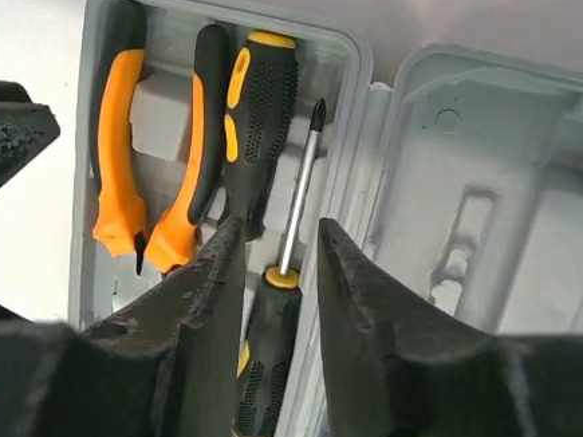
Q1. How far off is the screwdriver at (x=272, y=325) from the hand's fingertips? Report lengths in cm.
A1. Around 8.3 cm, I'd say.

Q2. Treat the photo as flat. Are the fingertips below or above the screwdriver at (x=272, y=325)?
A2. The fingertips appear above the screwdriver at (x=272, y=325) in the photo.

